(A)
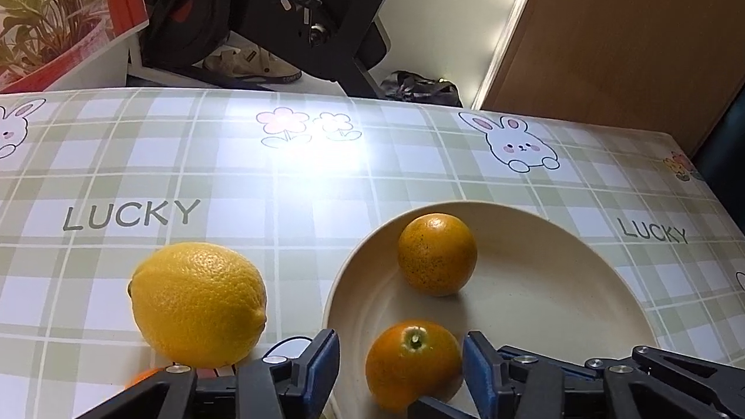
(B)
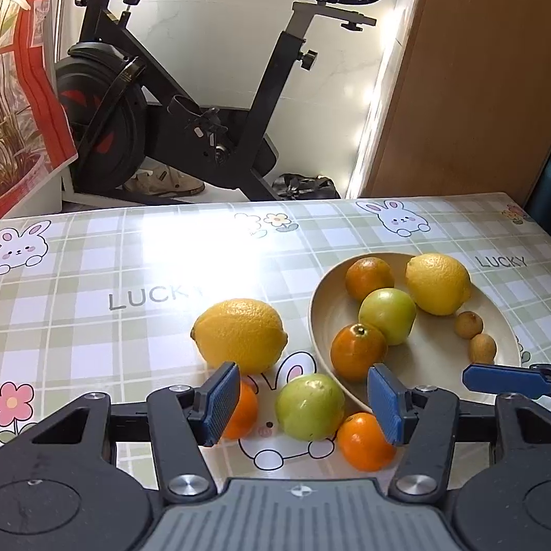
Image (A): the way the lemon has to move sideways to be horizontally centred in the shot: right.
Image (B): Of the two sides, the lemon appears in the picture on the right.
